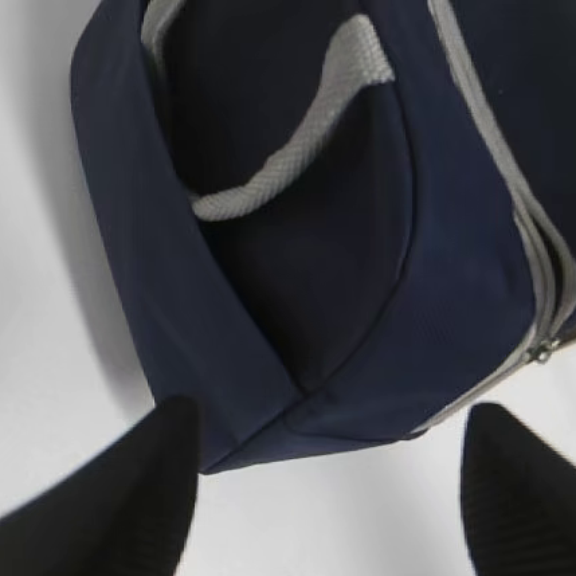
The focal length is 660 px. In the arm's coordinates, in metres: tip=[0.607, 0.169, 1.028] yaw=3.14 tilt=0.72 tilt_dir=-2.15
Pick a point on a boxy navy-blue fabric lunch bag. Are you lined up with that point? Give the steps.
Boxy navy-blue fabric lunch bag: pixel (360, 200)
Where the gripper would land if lowered vertically: (119, 455)
Error right in the picture ≈ 0.032 m
Error up in the picture ≈ 0.076 m
Picture right, in the arm's axes = (cos(yaw), sin(yaw)) = (cos(3.14), sin(3.14)) = (-1.000, 0.002)
Picture up, in the arm's axes = (-sin(yaw), cos(yaw)) = (-0.002, -1.000)
Move = error right * picture right + error up * picture up = 0.032 * (-1.000, 0.002) + 0.076 * (-0.002, -1.000) = (-0.032, -0.076) m
New position = tip + move = (0.607, 0.169) + (-0.032, -0.076) = (0.575, 0.093) m
Distance to move = sqrt((-0.032)^2 + (-0.076)^2) = 0.082 m
Lined up (within 0.02 m)? 0.082 >= 0.02, so no
